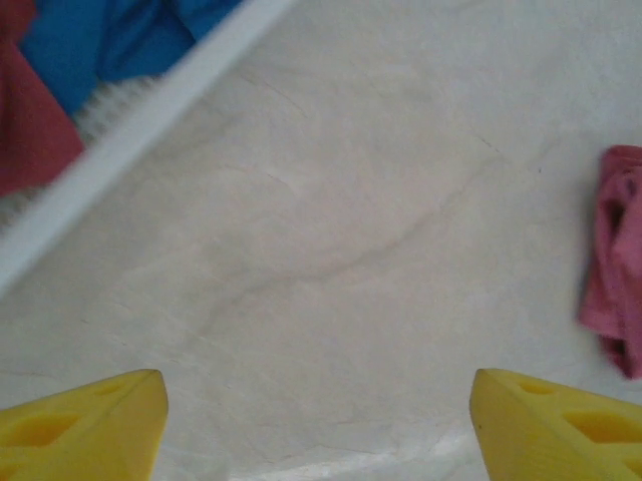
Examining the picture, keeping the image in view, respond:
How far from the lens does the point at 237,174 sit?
265 mm

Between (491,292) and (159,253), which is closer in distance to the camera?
(159,253)

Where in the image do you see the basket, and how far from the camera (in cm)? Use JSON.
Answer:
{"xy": [140, 129], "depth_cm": 15.4}

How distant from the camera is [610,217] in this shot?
314 millimetres

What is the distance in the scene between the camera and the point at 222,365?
26.1cm

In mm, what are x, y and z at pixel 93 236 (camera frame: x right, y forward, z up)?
(-139, 245, 3)

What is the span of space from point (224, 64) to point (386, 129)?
15.5cm

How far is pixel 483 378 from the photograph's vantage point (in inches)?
3.48

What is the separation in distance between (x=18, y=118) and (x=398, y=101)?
237 millimetres

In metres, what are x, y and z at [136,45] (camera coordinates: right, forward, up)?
(-0.107, 0.234, 0.118)

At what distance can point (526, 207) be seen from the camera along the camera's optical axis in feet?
1.027

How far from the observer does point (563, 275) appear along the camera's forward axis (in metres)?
0.320

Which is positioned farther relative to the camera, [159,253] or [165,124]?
[159,253]

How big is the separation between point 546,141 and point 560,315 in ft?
0.466

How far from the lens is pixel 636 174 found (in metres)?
0.301

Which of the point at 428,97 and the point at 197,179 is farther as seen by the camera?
the point at 428,97

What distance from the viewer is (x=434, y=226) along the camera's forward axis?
0.969 feet

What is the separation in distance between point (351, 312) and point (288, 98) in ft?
0.512
